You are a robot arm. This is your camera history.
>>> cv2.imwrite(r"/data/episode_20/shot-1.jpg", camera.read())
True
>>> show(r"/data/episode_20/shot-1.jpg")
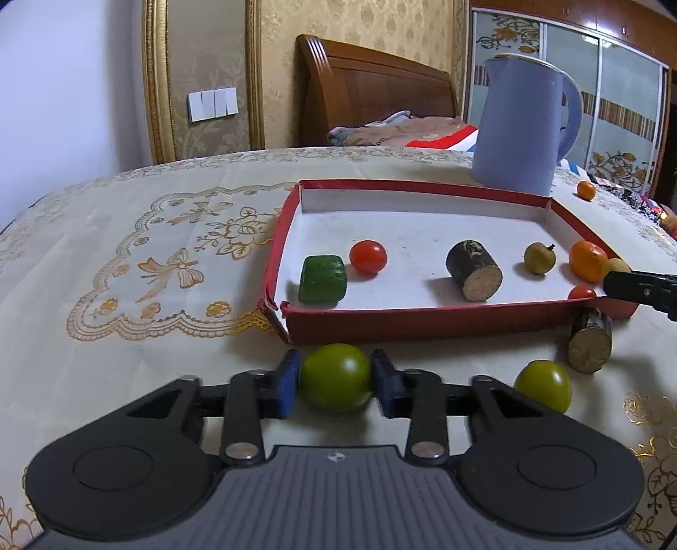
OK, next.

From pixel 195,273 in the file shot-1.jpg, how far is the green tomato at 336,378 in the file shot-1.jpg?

6.6in

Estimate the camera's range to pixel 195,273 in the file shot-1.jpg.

9.5in

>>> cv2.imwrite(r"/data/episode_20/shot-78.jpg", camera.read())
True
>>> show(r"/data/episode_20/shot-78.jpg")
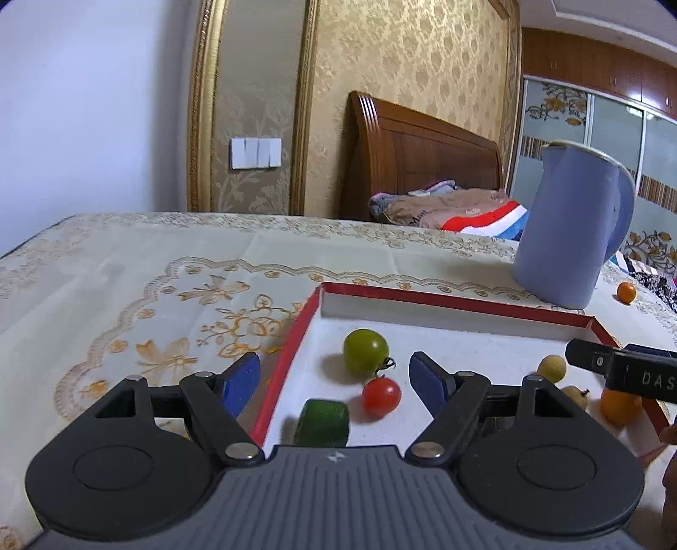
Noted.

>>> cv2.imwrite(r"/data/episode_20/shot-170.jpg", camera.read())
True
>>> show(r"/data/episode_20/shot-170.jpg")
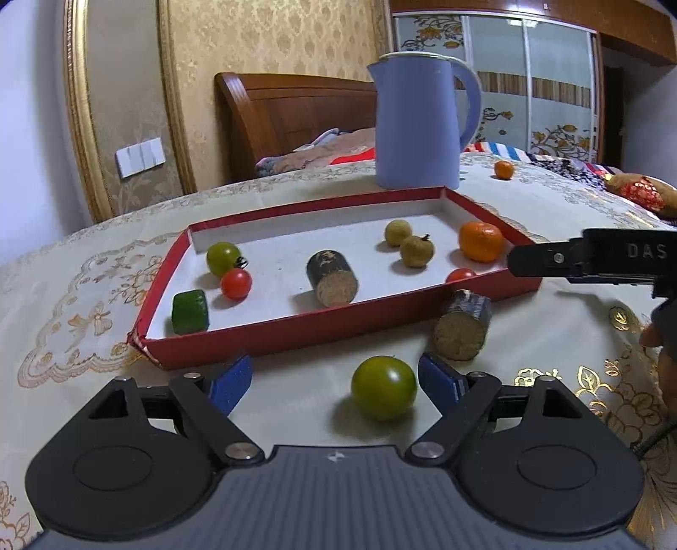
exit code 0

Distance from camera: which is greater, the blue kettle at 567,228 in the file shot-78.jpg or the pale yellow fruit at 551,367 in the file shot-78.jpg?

the blue kettle

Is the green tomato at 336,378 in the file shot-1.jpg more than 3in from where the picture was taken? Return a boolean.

true

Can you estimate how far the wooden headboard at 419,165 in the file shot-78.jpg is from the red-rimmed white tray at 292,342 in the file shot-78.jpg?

54.3in

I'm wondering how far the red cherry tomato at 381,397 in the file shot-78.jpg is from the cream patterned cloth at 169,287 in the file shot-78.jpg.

10.2in

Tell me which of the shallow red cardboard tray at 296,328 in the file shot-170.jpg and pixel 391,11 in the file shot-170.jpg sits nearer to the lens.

the shallow red cardboard tray at 296,328 in the file shot-170.jpg

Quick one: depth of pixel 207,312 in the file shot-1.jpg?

8.1in

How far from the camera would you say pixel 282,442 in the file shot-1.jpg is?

5.2in

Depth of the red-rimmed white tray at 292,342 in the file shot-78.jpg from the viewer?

8.7in

